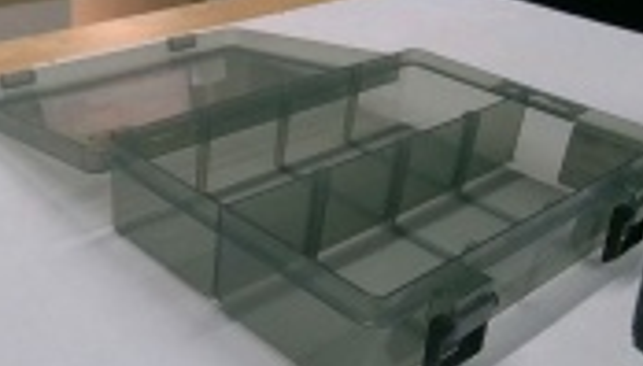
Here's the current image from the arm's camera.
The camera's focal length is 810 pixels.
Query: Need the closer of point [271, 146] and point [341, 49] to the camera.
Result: point [271, 146]
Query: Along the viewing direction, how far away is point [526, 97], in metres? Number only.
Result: 0.402
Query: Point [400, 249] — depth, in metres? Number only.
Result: 0.336
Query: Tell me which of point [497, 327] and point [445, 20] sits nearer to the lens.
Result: point [497, 327]
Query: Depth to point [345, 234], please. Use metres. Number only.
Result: 0.332
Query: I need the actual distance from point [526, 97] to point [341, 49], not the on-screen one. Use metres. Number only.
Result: 0.166
